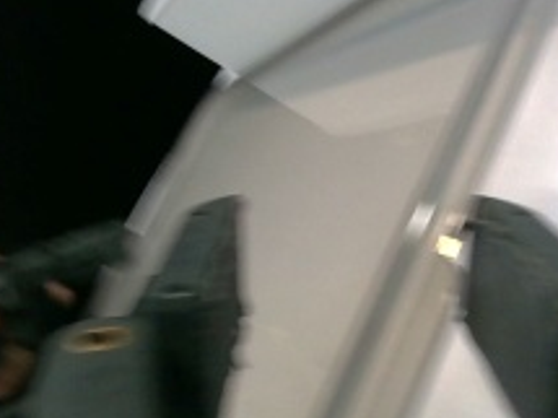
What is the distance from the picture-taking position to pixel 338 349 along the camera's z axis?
0.150 metres

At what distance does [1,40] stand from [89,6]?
13.4 cm

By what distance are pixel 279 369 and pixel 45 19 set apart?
2.693 ft

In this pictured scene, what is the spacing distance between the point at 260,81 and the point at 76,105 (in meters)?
0.595

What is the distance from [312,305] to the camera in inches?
6.80

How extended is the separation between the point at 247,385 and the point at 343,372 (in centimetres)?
4.8

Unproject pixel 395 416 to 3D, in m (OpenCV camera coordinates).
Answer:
(0.025, 0.045, 0.121)

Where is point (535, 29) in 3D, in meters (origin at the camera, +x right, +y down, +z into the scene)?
(0.069, -0.048, 0.147)

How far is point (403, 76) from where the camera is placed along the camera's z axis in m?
0.196

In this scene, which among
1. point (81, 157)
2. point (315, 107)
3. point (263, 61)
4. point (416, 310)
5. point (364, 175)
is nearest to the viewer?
point (416, 310)

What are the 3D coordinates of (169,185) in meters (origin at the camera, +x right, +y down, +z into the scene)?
(-0.078, -0.017, 0.414)

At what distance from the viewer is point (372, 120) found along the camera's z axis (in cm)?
20.0

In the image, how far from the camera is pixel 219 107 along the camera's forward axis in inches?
16.18

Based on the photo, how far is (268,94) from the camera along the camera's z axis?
1.060ft

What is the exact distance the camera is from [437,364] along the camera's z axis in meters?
0.107

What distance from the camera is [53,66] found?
0.849 metres

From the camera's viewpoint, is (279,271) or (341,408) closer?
(341,408)

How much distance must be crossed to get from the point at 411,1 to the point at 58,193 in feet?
2.486

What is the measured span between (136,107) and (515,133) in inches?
32.17

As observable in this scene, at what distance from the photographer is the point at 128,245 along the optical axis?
35.4cm

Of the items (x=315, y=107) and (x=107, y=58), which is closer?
(x=315, y=107)

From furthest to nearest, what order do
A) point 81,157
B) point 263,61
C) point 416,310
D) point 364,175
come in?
point 81,157 → point 263,61 → point 364,175 → point 416,310

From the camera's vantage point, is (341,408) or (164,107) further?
(164,107)
